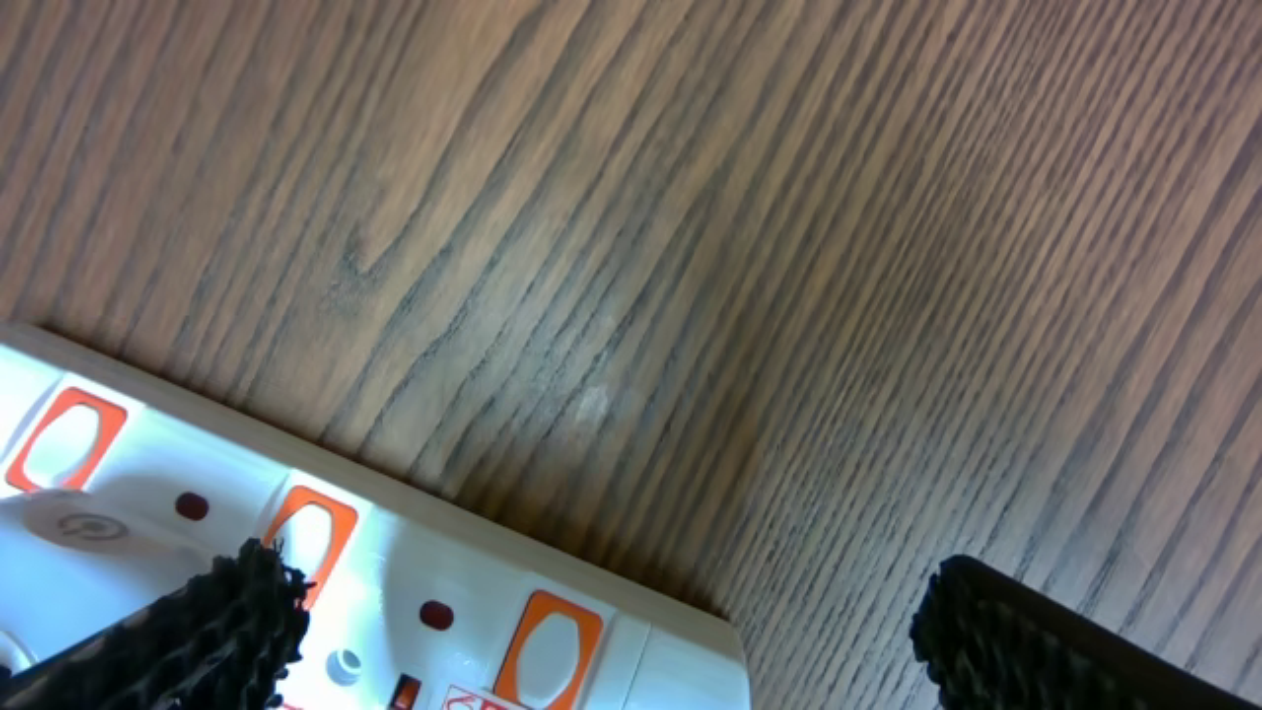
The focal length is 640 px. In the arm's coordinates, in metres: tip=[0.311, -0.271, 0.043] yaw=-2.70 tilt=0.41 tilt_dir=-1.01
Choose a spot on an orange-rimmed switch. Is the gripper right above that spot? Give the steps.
Orange-rimmed switch: pixel (559, 630)
Going straight down, the gripper lands at: (637, 499)
Offset right in the image ≈ -0.014 m
Offset up in the image ≈ -0.021 m
Image right, in the arm's axes = (cos(yaw), sin(yaw)) = (cos(-2.70), sin(-2.70)) = (-0.904, -0.427)
Image up, in the arm's axes = (-sin(yaw), cos(yaw)) = (0.427, -0.904)
Move = offset right × image right + offset up × image up = -0.014 × (-0.904, -0.427) + (-0.021) × (0.427, -0.904) = (0.004, 0.025) m
Goal = tip + move = (0.311, -0.271) + (0.004, 0.025) = (0.315, -0.246) m
Length of the move = √(0.004² + 0.025²) = 0.025 m
Lined up (within 0.02 m)? 0.025 ≥ 0.02, so no
